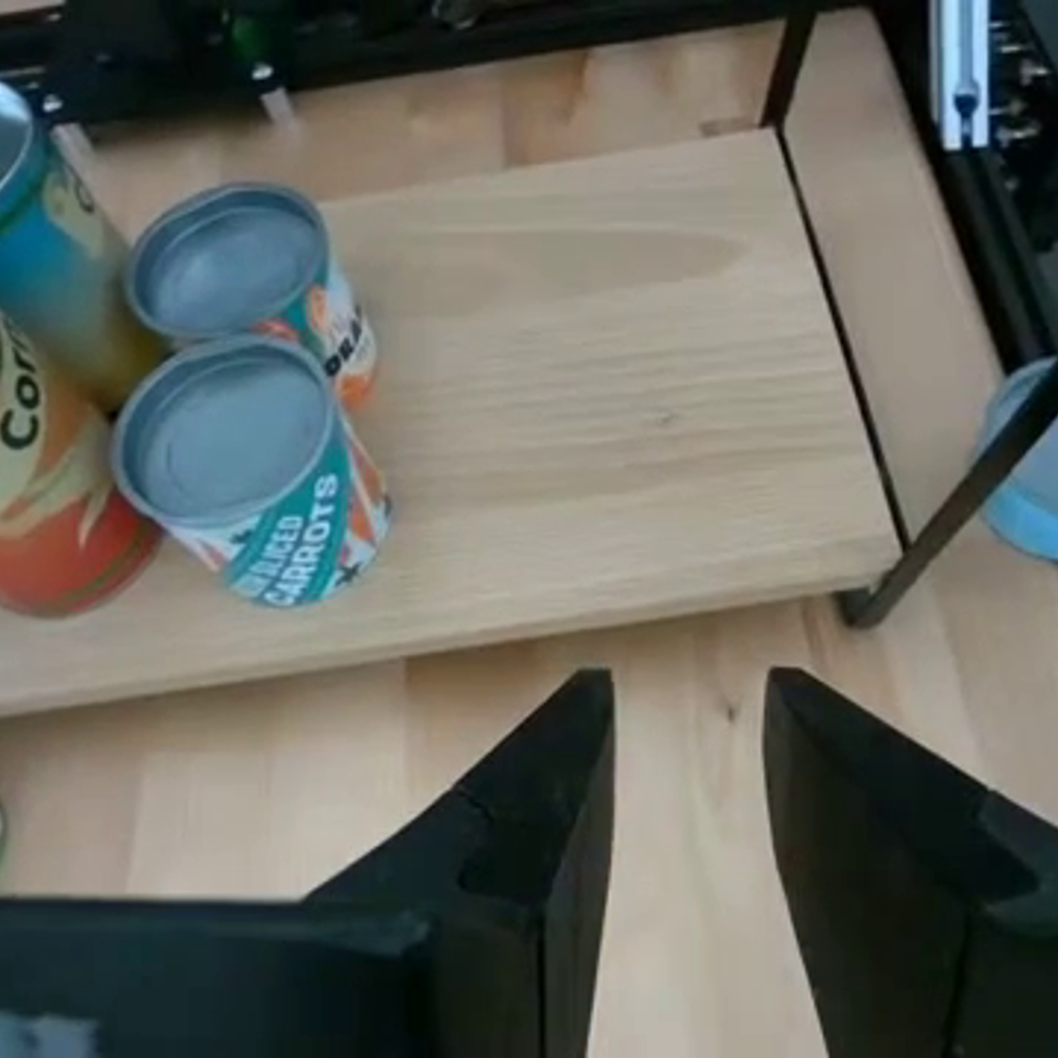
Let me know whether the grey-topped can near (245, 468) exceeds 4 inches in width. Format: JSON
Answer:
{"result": false}
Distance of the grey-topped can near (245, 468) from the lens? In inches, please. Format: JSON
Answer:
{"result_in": 10.5}
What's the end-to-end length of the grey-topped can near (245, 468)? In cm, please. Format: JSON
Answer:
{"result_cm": 8.4}
